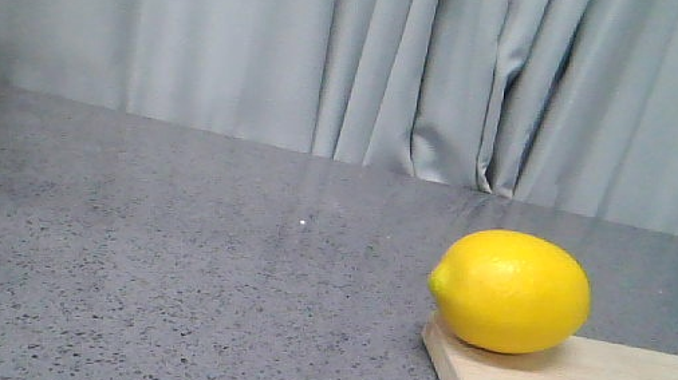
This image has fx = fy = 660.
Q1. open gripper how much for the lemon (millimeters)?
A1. 80 mm

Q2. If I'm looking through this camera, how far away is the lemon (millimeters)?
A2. 327 mm

